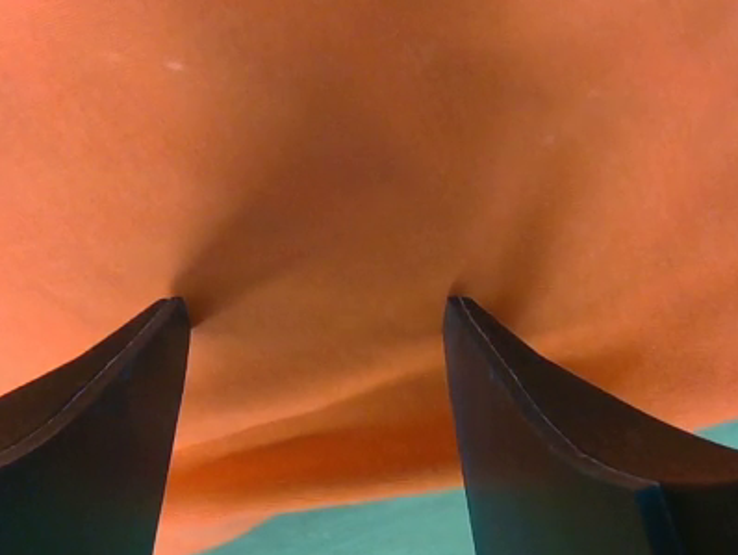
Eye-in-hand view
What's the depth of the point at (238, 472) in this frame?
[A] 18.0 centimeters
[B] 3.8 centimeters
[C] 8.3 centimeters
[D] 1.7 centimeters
[A]
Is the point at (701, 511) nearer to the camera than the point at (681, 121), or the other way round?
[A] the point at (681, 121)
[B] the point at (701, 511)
[B]
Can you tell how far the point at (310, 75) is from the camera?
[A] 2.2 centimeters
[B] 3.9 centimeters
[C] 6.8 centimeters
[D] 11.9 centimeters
[D]
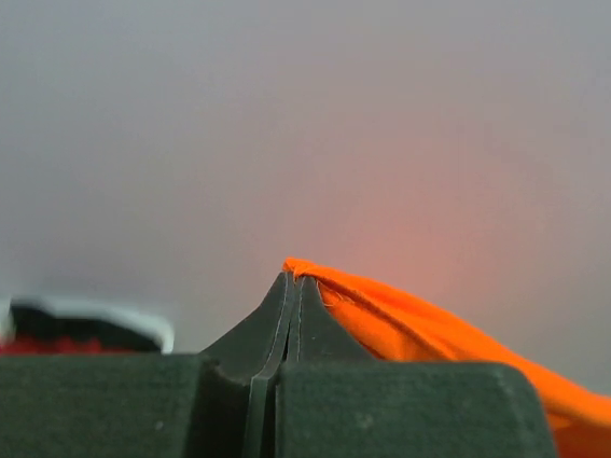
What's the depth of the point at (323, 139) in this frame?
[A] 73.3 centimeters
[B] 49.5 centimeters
[B]
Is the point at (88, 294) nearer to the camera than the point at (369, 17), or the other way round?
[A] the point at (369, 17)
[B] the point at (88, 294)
[A]
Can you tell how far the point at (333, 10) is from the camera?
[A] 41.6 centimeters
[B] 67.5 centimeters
[A]
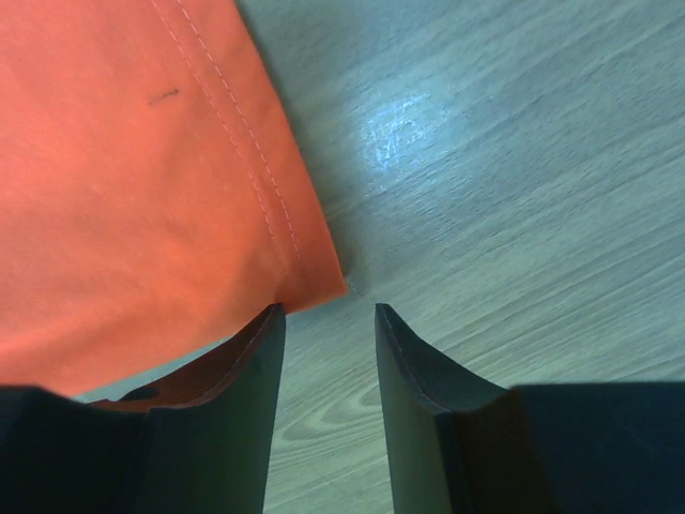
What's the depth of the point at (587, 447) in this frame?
3.1 centimeters
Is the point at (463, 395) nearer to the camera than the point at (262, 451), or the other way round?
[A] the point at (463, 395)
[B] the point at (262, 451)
[A]
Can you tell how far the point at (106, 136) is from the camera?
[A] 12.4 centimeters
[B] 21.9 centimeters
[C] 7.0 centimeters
[A]
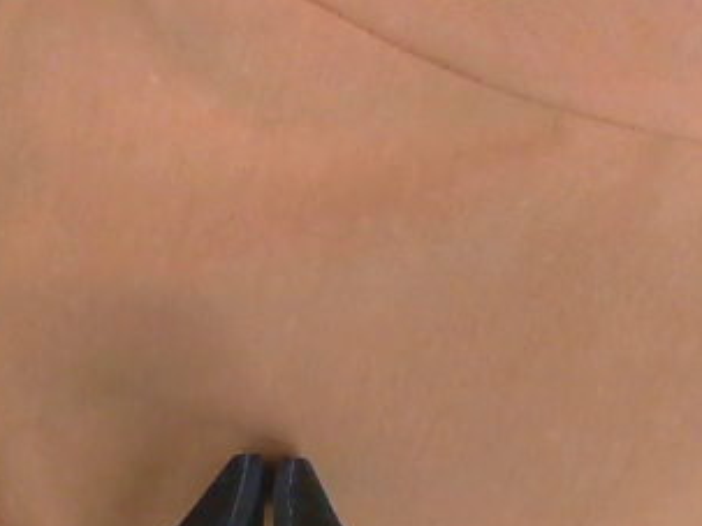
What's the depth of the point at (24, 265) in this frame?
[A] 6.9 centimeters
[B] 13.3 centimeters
[B]
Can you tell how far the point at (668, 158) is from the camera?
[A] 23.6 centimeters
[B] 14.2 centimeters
[B]
